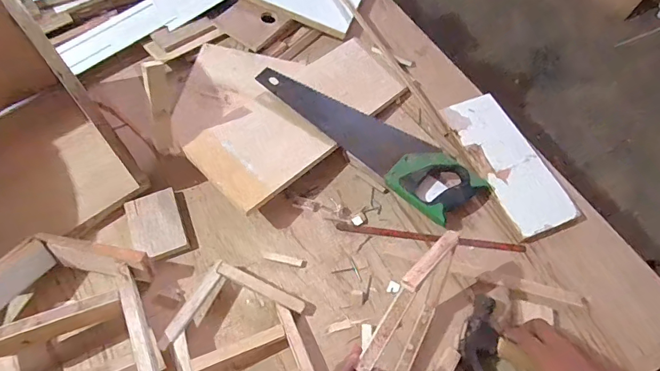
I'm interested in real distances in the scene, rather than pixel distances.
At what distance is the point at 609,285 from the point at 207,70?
0.79 metres

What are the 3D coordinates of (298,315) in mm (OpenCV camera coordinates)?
(-48, 195, 630)

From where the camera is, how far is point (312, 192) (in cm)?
74.1

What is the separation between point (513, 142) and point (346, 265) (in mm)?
388

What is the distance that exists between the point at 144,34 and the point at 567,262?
908 millimetres

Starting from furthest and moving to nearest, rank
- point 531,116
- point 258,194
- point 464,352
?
point 531,116 > point 258,194 > point 464,352

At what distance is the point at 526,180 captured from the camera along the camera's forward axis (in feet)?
2.41

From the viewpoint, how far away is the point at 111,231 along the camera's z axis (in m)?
0.68

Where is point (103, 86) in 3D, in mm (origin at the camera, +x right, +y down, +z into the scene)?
(-447, -196, 827)

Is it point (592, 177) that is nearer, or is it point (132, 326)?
point (132, 326)

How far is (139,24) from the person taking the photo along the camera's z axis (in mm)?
881

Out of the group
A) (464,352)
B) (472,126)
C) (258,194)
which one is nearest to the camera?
(464,352)

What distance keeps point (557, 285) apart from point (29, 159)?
1.05 meters

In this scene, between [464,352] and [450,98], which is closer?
[464,352]

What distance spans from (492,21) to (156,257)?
6.758 feet

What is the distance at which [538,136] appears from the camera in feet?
6.11

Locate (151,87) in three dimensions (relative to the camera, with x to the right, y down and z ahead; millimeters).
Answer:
(-273, -150, 643)

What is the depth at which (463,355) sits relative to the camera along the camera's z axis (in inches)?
23.49

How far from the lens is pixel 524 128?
1.96 meters

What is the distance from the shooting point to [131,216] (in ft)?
2.27

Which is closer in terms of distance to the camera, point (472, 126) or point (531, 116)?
point (472, 126)

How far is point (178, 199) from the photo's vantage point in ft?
2.36

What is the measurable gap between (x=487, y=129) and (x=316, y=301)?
1.477ft
